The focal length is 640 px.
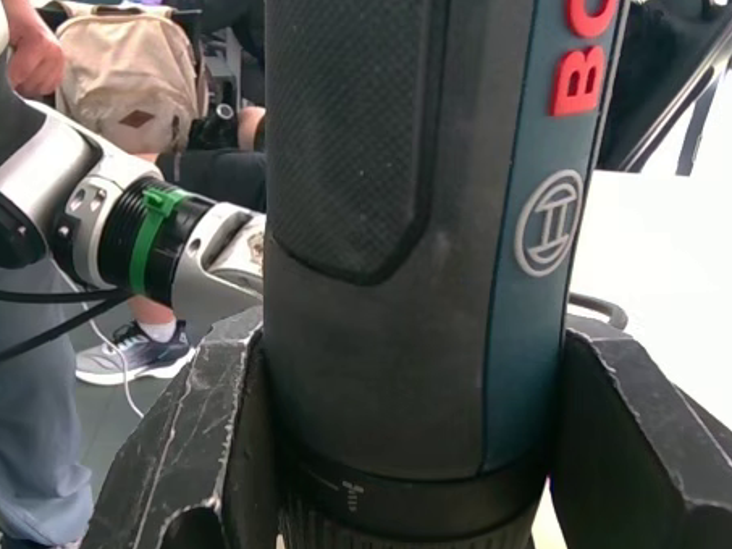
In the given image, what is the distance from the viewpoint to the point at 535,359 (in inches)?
2.78

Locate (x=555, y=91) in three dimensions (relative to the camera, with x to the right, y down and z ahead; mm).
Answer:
(17, -17, 58)

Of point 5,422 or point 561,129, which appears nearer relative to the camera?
point 561,129

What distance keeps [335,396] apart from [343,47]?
37 mm

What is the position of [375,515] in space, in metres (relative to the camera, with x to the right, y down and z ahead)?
(0.001, 0.029, 0.076)

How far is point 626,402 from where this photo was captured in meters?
0.066

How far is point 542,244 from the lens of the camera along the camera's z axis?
6.4cm

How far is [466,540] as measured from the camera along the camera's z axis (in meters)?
0.078

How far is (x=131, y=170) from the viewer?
0.305m

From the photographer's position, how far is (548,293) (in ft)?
0.220

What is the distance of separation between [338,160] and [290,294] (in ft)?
0.055

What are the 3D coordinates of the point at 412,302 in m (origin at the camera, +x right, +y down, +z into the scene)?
(0.005, 0.003, 0.063)

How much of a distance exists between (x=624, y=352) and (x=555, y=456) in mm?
19

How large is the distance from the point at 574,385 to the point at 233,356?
0.135ft

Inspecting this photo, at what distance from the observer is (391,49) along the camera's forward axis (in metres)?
0.056

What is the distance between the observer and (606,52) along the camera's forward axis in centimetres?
6.1

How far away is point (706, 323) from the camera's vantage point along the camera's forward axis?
42.3cm

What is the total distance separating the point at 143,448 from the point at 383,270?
0.098 ft

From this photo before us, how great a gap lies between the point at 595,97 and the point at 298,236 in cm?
3.3

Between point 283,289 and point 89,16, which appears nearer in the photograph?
point 283,289

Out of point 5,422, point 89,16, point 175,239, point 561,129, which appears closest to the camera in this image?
point 561,129

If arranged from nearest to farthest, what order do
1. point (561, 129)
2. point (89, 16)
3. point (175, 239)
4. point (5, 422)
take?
point (561, 129)
point (175, 239)
point (5, 422)
point (89, 16)

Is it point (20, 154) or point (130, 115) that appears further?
point (130, 115)
